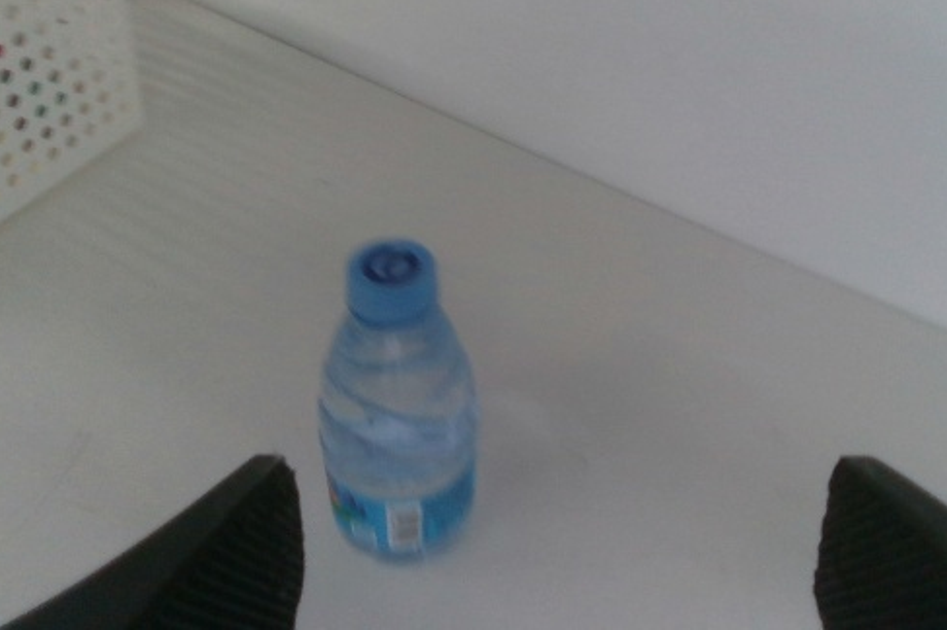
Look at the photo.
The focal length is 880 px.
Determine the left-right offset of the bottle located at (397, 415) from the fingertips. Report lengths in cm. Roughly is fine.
5 cm to the left.
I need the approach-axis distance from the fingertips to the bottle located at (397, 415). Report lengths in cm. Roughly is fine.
Around 18 cm.
